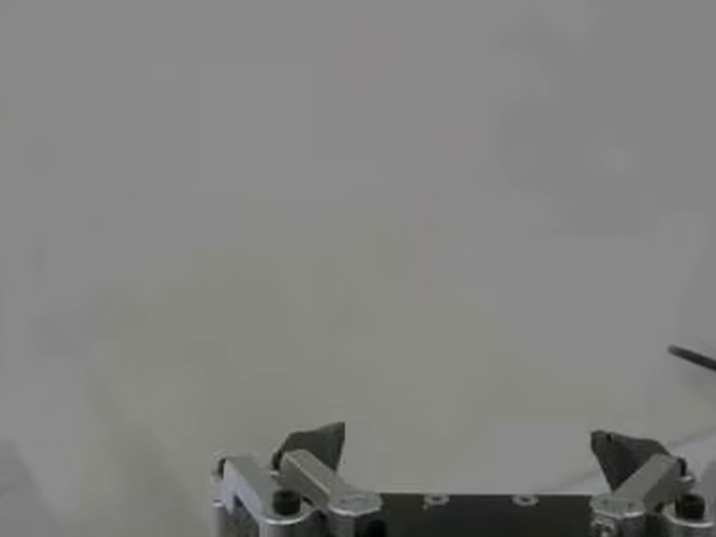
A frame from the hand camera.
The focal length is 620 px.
Input: Depth estimate for pixel (373, 146), please. [inches] Tell me briefly.
Output: 26.8 inches or so.
Input: Depth estimate for pixel (702, 431), please. [inches] Tell me briefly.
Output: Close to 25.7 inches.
Input: What's the range from the camera to pixel (40, 0) in inches? Tell me briefly.
Output: 29.1 inches.
Input: Estimate how far from the lens pixel (213, 263) is. [inches] Tell me briefly.
Output: Roughly 29.1 inches.
Input: camera to pixel (338, 295) distance pls
[inches] Tell me briefly.
Output: 28.0 inches.
Input: What's the camera depth reading for pixel (166, 427) in inches? Tell me briefly.
Output: Roughly 30.8 inches from the viewpoint.
Input: Roughly how far is pixel (524, 461) from pixel (338, 295) in the actual scene in inches? Tell me briefly.
Output: 11.5 inches or so.
Input: Report the depth value at pixel (524, 461). [inches] Tell me briefly.
Output: 27.4 inches, roughly.
